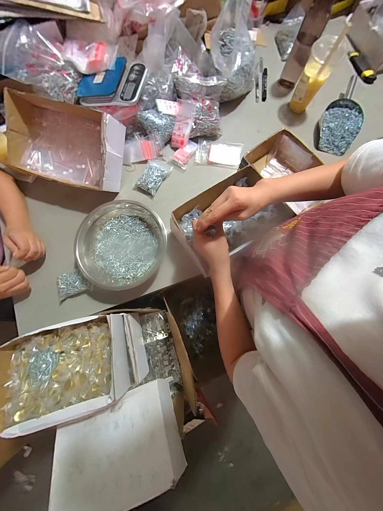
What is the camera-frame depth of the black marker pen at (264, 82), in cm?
66.2
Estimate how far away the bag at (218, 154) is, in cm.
60.3
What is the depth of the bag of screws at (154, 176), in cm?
58.1
